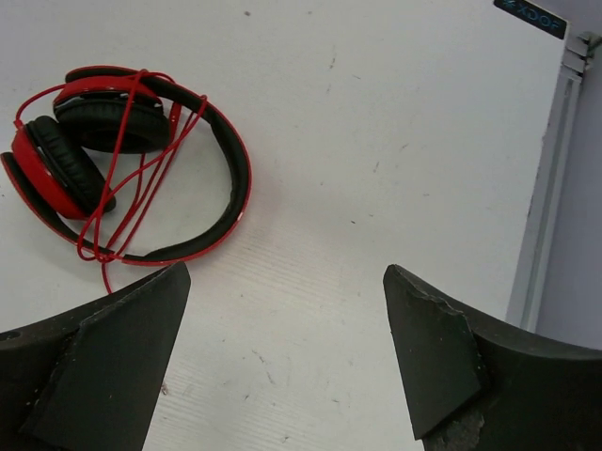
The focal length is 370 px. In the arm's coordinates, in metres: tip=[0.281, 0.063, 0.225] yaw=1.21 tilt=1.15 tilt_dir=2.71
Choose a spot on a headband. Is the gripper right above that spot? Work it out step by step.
Headband: pixel (241, 179)
Spot straight below the gripper: (259, 304)
Gap right in the image ≈ -0.023 m
Gap up in the image ≈ 0.111 m
Image right, in the arm's axes = (cos(yaw), sin(yaw)) = (cos(1.21), sin(1.21)) = (0.353, 0.936)
Image up, in the arm's axes = (-sin(yaw), cos(yaw)) = (-0.936, 0.353)
Move = gap right · image right + gap up · image up = -0.023 · (0.353, 0.936) + 0.111 · (-0.936, 0.353) = (-0.112, 0.018) m
Goal = tip + move = (0.281, 0.063) + (-0.112, 0.018) = (0.169, 0.081) m
Distance to move = √((-0.112)² + 0.018²) = 0.113 m
Lined up (within 0.02 m)? 0.113 ≥ 0.02, so no
